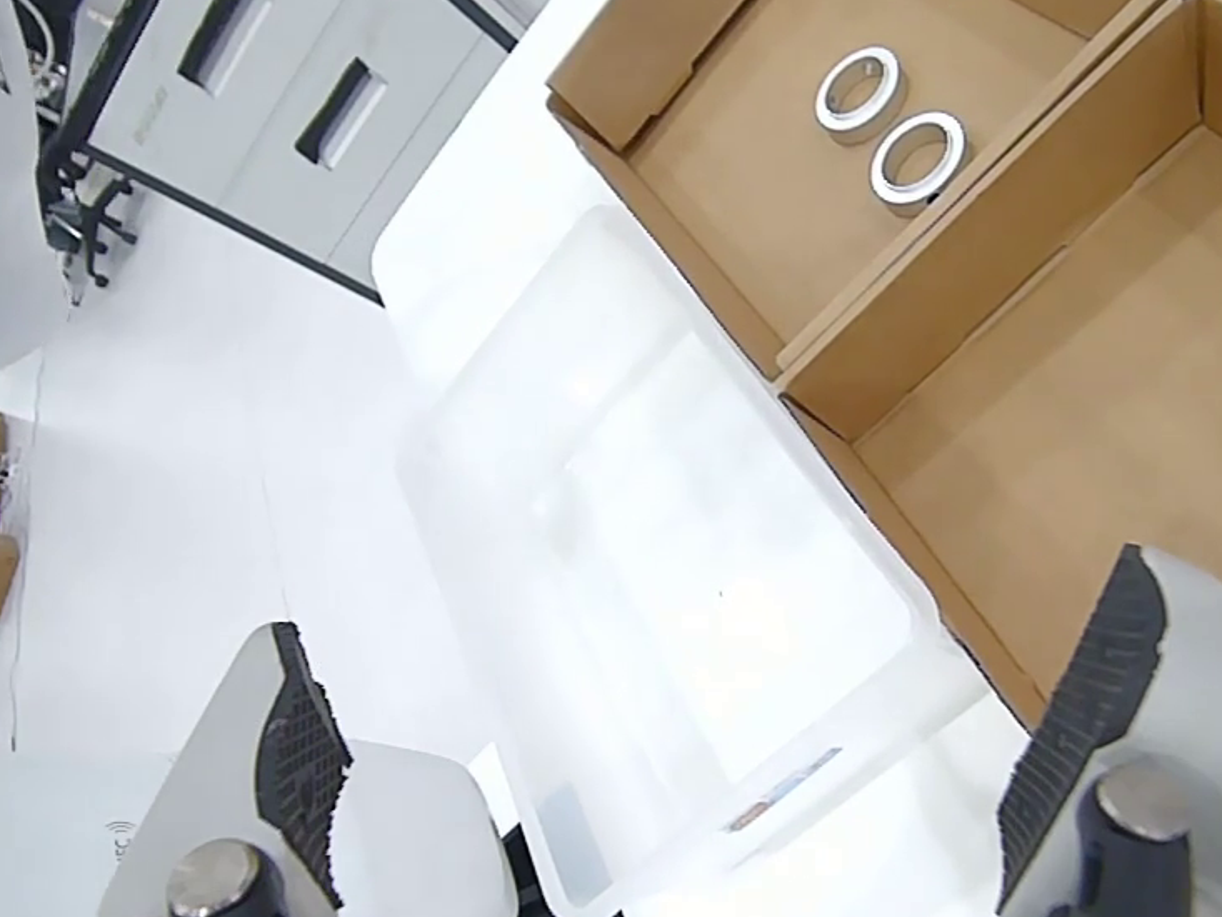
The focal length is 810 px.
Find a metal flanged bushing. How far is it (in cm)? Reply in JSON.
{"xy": [929, 129], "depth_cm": 40.0}
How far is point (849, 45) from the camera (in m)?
0.457
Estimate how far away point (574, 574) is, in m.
0.499
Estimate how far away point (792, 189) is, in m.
0.458
